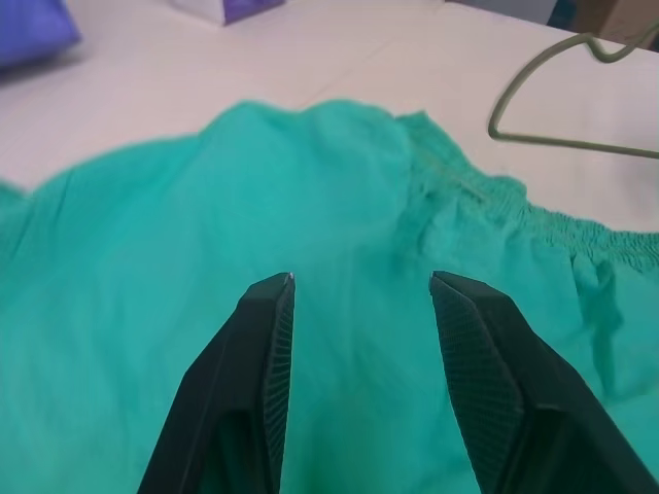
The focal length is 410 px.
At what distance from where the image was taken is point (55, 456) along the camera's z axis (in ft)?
0.483

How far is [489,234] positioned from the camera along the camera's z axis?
230mm

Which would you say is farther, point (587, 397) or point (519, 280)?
point (519, 280)

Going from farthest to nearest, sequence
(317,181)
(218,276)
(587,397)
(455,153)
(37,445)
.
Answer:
(455,153) > (317,181) > (218,276) > (37,445) > (587,397)

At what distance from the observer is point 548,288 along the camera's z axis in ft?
0.713

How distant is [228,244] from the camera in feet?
0.682

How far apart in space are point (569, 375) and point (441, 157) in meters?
0.256

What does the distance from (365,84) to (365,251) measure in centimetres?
22.4

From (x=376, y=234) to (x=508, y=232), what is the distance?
8.1 cm

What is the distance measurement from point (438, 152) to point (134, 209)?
0.689 feet

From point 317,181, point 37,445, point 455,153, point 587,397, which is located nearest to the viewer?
point 587,397

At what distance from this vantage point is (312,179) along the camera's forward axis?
247 millimetres

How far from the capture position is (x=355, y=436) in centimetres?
16.0

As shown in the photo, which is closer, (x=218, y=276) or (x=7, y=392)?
(x=7, y=392)

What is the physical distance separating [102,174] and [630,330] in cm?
29.6

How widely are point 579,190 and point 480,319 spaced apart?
0.277 metres

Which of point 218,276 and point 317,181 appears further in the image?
point 317,181

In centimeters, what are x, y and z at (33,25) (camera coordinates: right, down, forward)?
(-24.3, -18.4, 32.9)

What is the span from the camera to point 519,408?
60mm

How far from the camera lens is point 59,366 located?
16.3 centimetres

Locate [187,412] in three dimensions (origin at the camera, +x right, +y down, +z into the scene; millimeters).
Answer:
(-21, 25, 61)

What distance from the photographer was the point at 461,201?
0.836 ft

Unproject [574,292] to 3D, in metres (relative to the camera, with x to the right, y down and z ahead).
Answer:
(0.132, 0.024, 0.217)
